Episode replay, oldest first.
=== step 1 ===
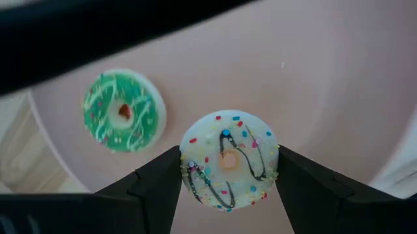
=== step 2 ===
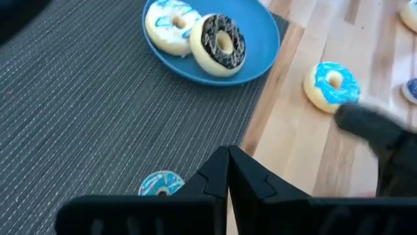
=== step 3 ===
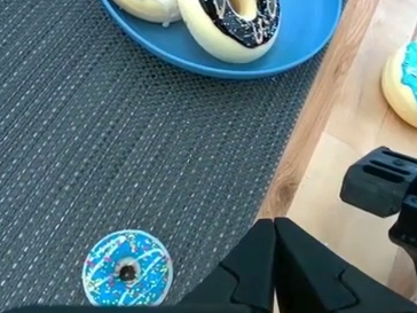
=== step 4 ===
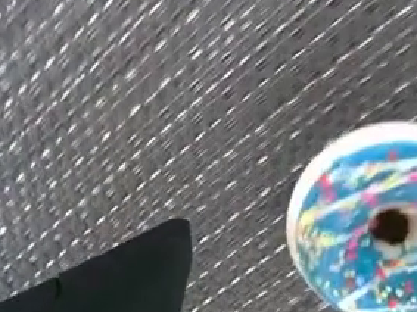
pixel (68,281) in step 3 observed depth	219 mm.
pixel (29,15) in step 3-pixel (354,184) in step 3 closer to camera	Pixel (354,184) in step 3.
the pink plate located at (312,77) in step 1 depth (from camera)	112 mm.
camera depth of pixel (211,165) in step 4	122 mm.
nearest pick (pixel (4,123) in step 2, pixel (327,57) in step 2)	Pixel (4,123) in step 2.
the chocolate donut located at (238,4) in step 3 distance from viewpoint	269 mm.
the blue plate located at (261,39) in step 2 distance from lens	330 mm.
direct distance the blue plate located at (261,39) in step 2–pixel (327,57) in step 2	131 mm.
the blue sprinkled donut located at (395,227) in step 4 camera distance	98 mm.
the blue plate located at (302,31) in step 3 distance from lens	303 mm.
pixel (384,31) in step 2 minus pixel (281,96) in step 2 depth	116 mm.
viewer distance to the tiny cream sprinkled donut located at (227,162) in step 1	93 mm.
